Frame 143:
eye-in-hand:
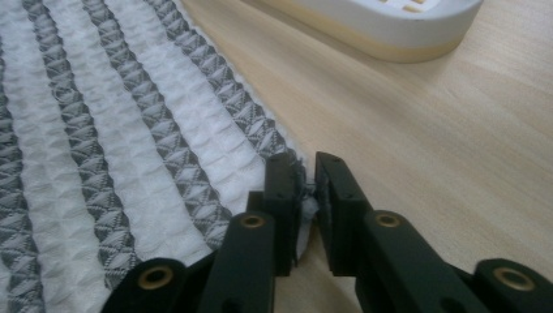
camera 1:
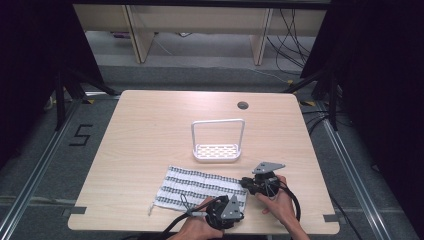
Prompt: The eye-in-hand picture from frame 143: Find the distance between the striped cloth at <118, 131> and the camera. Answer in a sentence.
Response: I'd estimate 13.8 cm.

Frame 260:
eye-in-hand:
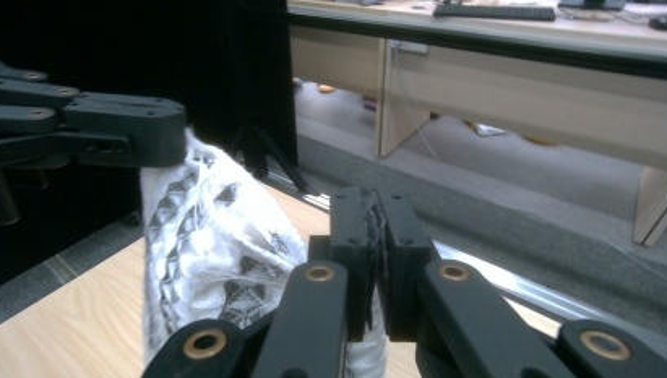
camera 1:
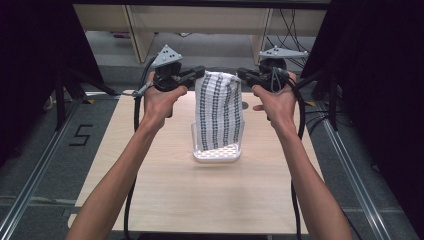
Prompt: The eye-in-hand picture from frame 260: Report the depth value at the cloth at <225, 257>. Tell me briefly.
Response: 11.5 cm from the camera.

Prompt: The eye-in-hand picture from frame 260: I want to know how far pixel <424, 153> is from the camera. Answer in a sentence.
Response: I'd estimate 189.4 cm.

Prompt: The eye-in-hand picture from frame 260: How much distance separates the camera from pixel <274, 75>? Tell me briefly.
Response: Close to 139.3 cm.

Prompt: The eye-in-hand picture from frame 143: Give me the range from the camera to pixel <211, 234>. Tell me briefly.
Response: Maybe 9.3 cm.

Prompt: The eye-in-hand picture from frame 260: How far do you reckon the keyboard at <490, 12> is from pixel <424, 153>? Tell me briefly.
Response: Somewhere around 74.6 cm.

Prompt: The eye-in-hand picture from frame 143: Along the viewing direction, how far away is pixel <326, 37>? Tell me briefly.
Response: Maybe 16.1 cm.

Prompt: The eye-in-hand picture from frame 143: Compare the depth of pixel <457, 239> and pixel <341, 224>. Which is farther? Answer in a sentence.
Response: Pixel <457, 239> is the more distant one.

